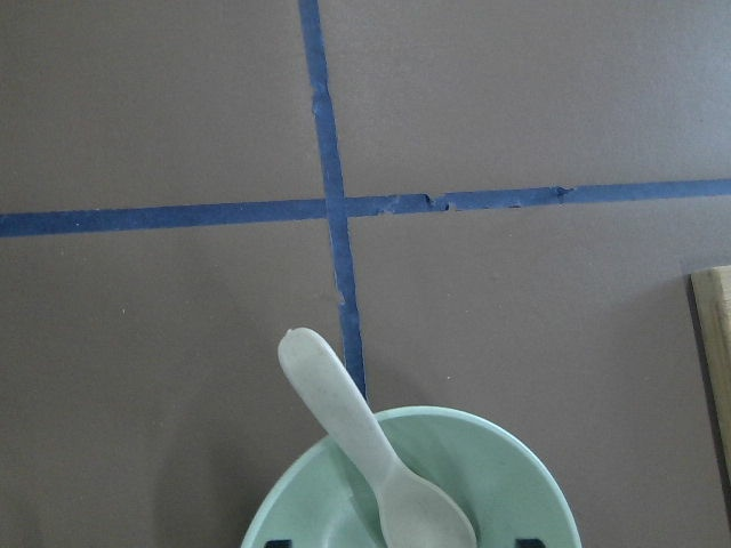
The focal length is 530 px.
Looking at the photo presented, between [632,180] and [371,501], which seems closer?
[371,501]

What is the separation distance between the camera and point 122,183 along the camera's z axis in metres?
0.235

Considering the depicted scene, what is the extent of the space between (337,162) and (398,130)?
0.037 metres

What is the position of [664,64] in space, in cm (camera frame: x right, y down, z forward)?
(18.3, -13.1, 32.5)

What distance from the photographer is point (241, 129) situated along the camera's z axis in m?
0.252

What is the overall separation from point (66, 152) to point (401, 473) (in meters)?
0.196

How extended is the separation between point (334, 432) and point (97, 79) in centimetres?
18.7

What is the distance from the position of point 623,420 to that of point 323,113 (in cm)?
22.5

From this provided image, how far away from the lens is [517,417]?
269 millimetres

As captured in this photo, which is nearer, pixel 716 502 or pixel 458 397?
pixel 458 397

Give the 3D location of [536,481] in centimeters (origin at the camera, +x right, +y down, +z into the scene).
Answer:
(6.8, 8.2, 21.3)

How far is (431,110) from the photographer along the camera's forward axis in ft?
0.915

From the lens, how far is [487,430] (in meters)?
0.205

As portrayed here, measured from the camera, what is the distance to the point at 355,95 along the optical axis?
0.269 meters

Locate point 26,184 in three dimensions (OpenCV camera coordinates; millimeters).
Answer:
(-144, -39, 225)

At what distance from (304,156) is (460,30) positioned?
0.117 metres

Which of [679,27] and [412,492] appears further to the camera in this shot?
[679,27]

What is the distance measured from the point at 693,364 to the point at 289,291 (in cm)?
23.2

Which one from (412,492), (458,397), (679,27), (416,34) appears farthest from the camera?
(679,27)

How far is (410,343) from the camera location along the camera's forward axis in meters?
0.259

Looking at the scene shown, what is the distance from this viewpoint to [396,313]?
260 millimetres

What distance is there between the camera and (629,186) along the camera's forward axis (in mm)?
306

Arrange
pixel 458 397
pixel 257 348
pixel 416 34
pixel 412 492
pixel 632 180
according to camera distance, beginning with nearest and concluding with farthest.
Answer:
pixel 412 492 → pixel 257 348 → pixel 458 397 → pixel 416 34 → pixel 632 180
